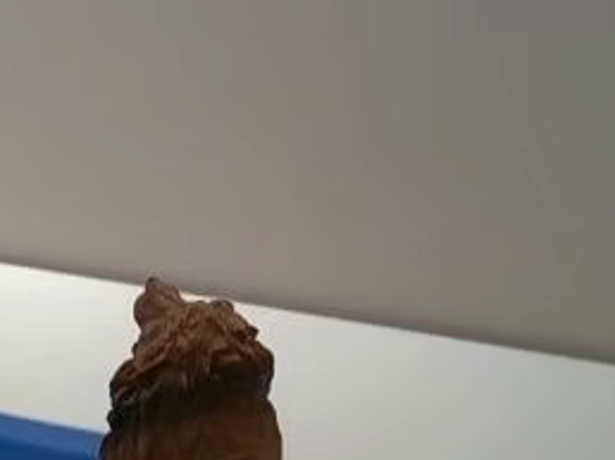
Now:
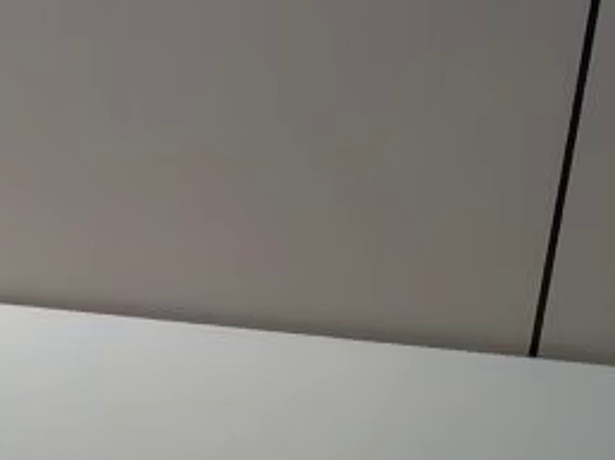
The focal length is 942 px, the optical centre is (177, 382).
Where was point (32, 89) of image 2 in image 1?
[166, 73]
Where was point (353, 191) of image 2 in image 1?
[479, 190]
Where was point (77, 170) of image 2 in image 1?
[204, 154]
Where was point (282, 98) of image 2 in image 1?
[415, 94]
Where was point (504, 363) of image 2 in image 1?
out of view
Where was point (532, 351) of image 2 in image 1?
out of view
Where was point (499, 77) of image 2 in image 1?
out of view
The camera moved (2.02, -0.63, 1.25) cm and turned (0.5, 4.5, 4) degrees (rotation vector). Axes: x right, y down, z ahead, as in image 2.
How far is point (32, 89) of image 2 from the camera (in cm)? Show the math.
Match in image 1: (166, 73)
Lens distortion: small
Without the rotation = (166, 73) rotated by (-0.5, -4.5, -4) degrees = (71, 85)
Disparity in x = 71 - 32 = 39 px
Pixels from centre = 71 - 177 = -106 px
Depth = (focal length * move right - pixels from centre * move ahead) / disparity = (942 * 2.02 - (-106) * 1.25) / 39 = (1902.84 - (-132.5)) / 39 = 2035.34 / 39 = 52.2 cm
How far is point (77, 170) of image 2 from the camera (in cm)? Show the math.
Match in image 1: (204, 154)
Lens distortion: small
Without the rotation = (204, 154) rotated by (-0.5, -4.5, -4) degrees = (114, 164)
Disparity in x = 114 - 77 = 37 px
Pixels from centre = 114 - 177 = -63 px
Depth = (focal length * move right - pixels from centre * move ahead) / disparity = (942 * 2.02 - (-63) * 1.25) / 37 = (1902.84 - (-78.75)) / 37 = 1981.59 / 37 = 53.6 cm
